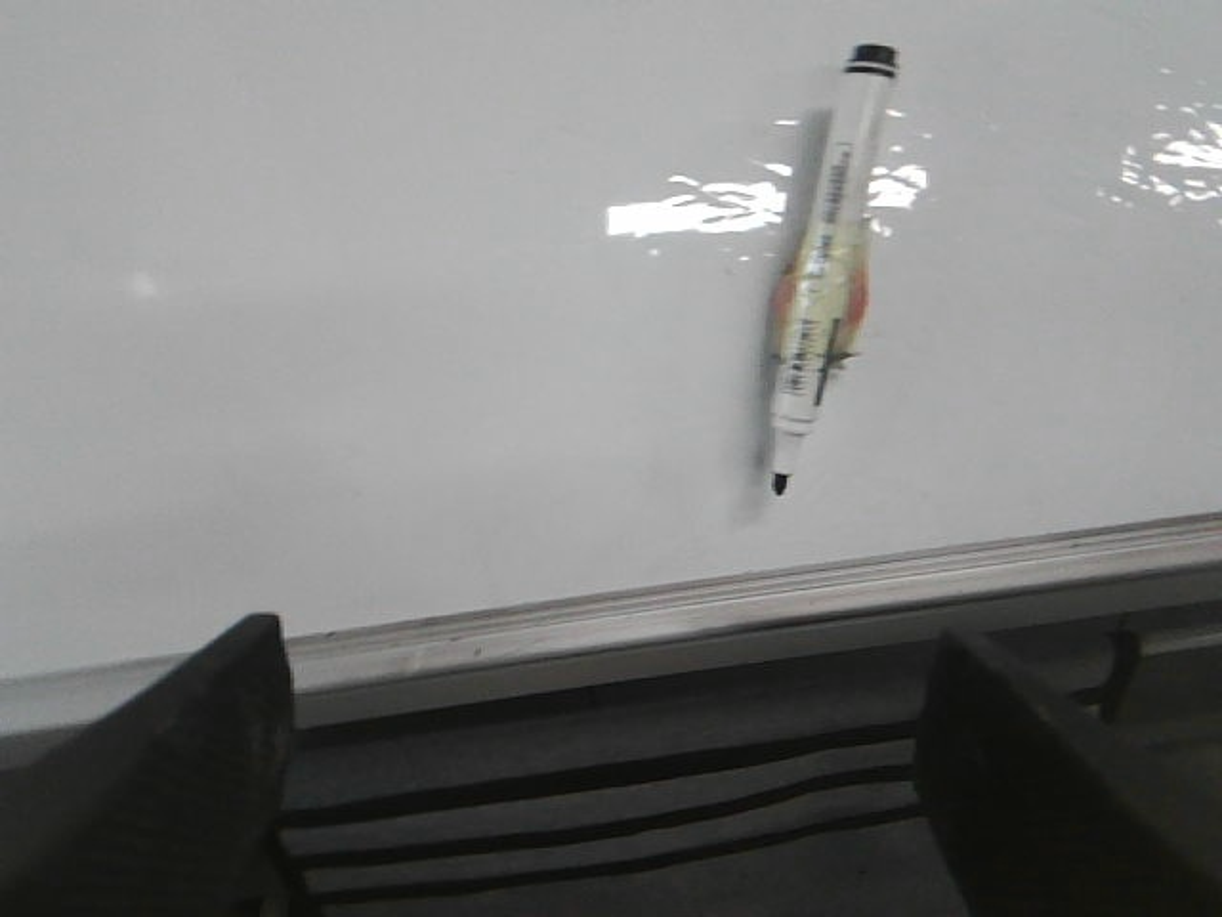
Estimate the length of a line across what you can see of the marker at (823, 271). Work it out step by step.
Physical span ≈ 13.8 cm
Edges: (778, 493), (871, 44)
Apparent span = √((871 - 778)² + (493 - 44)²) = 459 px
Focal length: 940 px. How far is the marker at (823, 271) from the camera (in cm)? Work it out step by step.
Distance = focal length × physical span / apparent span = 940 × 13.8 / 459 = 28.3 cm
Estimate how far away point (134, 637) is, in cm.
31.4
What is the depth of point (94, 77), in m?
0.290
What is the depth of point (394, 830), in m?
0.435
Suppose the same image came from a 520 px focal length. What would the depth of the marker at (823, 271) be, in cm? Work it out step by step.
Distance = focal length × physical span / apparent span = 520 × 13.8 / 459 = 15.6 cm
